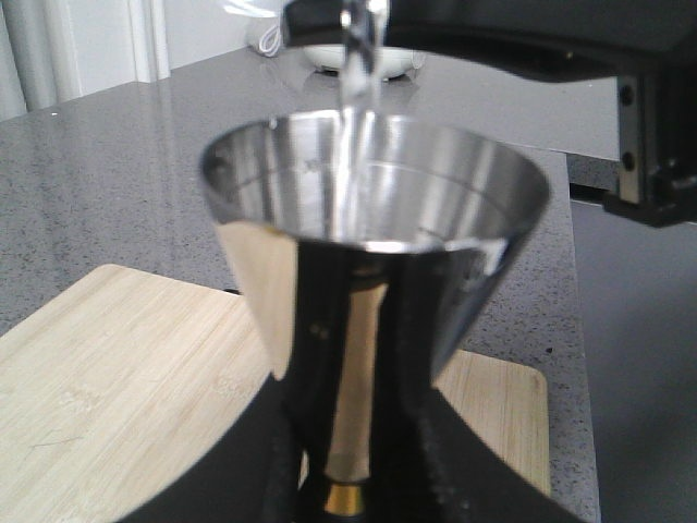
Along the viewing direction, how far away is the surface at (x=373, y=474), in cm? Estimated at 7.5cm.
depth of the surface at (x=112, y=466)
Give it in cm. Roughly 22.0cm from the viewpoint.
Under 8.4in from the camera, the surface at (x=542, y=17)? Yes
